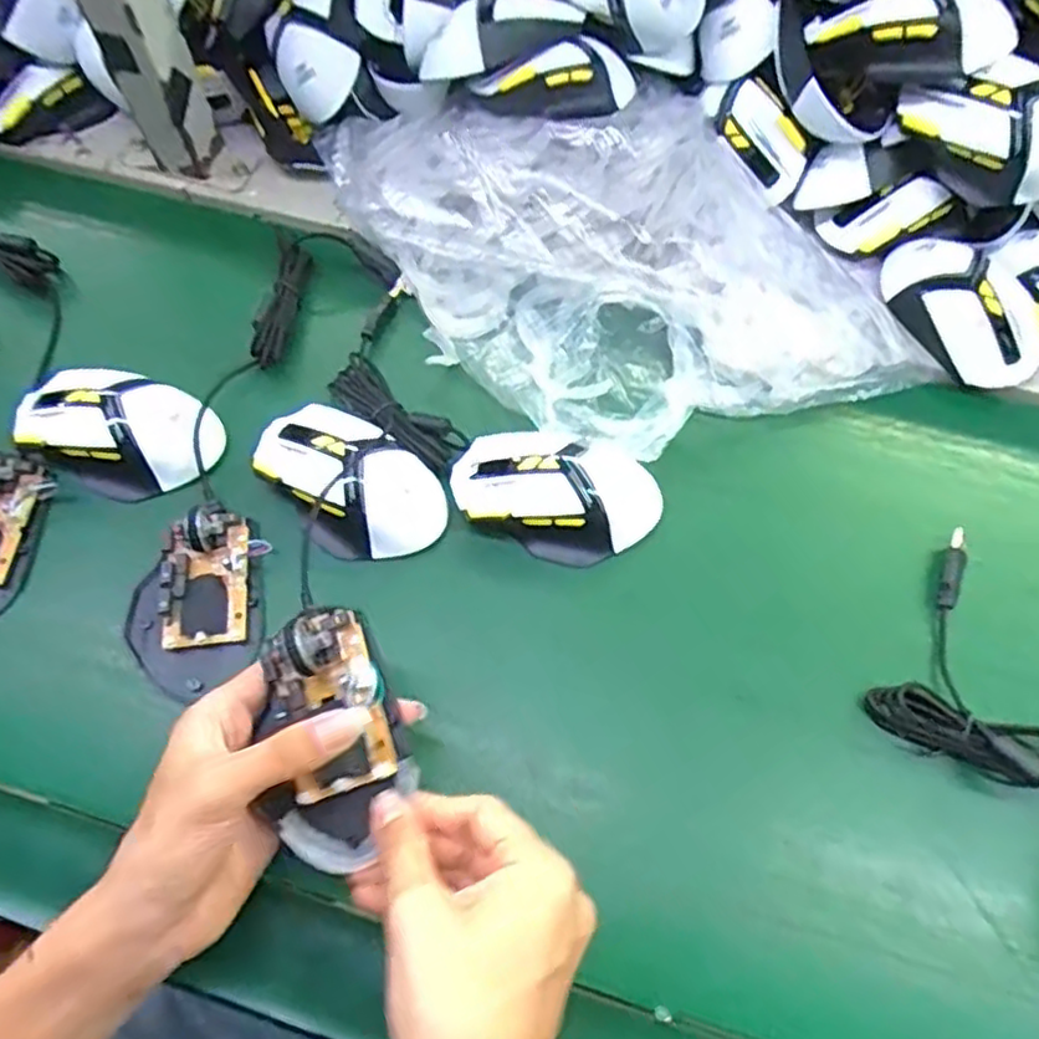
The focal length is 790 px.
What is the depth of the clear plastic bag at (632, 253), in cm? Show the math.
Endpoints: (321, 144), (944, 378)
Actual span: about 43.8 cm
Span in the image = sqrt((944 - 321)^2 + (378 - 144)^2) = 665 px
Depth = focal length * actual span / span in the image = 790 * 43.8 / 665 = 52.0 cm
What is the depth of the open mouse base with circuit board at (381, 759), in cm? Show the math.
Endpoints: (286, 622), (366, 866)
Actual span: about 11.3 cm
Span in the image = sqrt((366 - 286)^2 + (866 - 622)^2) = 257 px
Depth = focal length * actual span / span in the image = 790 * 11.3 / 257 = 34.7 cm
